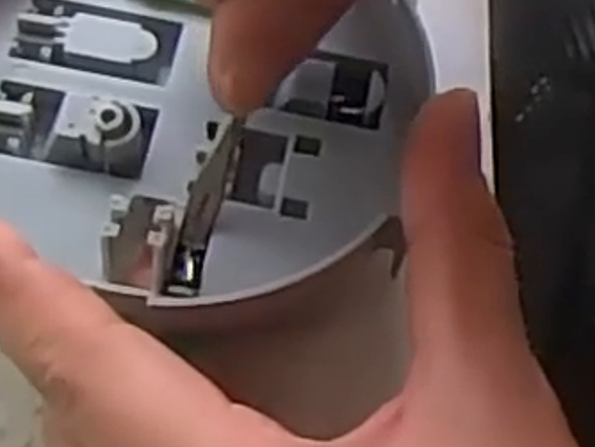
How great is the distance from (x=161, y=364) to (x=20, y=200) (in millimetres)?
62

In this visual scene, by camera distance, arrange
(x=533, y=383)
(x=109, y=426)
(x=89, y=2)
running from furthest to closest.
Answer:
1. (x=89, y=2)
2. (x=533, y=383)
3. (x=109, y=426)

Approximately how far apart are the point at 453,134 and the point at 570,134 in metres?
0.13

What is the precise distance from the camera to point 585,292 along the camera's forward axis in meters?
0.34

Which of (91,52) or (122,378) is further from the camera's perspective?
(91,52)

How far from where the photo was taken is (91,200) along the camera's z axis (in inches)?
9.46

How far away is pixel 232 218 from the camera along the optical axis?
0.789 ft

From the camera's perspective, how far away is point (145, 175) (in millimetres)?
245

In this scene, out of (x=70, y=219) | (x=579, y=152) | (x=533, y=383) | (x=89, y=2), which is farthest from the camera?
(x=579, y=152)

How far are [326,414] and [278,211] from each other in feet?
0.14

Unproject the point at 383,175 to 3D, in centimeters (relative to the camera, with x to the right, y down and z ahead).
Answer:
(1.8, -1.0, 25.1)

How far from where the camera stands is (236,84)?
227mm

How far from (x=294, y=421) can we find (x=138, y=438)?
0.07m

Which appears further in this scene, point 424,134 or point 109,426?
point 424,134

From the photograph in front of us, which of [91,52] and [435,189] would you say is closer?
[435,189]

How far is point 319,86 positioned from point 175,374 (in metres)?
0.09

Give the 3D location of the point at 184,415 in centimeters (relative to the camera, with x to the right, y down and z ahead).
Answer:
(-1.8, 3.1, 18.8)

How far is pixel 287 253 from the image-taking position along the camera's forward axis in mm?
238

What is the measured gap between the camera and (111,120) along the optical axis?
0.791 ft

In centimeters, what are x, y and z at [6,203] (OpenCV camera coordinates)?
(-5.9, -0.4, 23.9)

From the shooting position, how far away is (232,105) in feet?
0.75

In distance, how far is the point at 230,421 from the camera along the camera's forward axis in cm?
18.9
